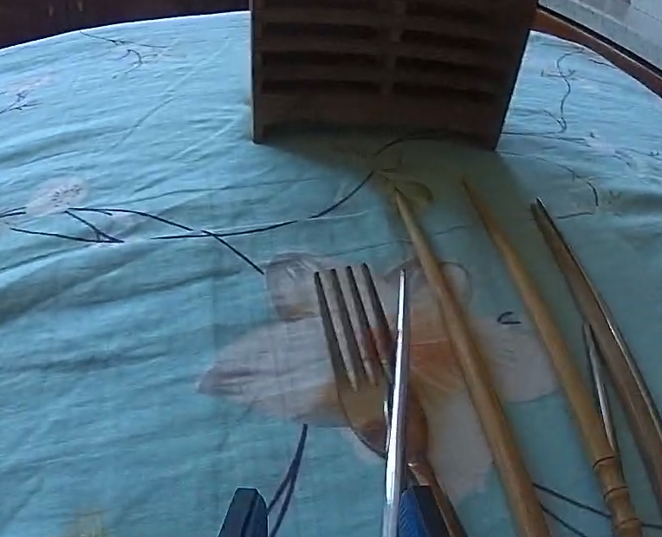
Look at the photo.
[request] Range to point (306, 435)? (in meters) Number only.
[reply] 0.141
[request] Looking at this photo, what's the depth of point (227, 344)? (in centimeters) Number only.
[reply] 16.4
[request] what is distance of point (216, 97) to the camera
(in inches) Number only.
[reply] 12.3
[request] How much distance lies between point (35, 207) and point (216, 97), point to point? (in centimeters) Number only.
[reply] 13.8
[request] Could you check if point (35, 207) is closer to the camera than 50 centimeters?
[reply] yes
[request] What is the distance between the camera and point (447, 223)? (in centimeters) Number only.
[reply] 22.6
